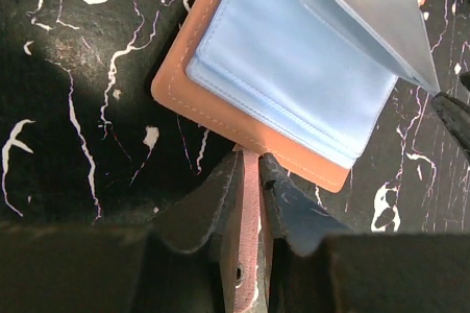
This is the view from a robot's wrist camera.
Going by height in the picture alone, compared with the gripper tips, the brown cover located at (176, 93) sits higher.
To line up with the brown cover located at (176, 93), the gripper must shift left.
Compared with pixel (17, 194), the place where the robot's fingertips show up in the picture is higher.
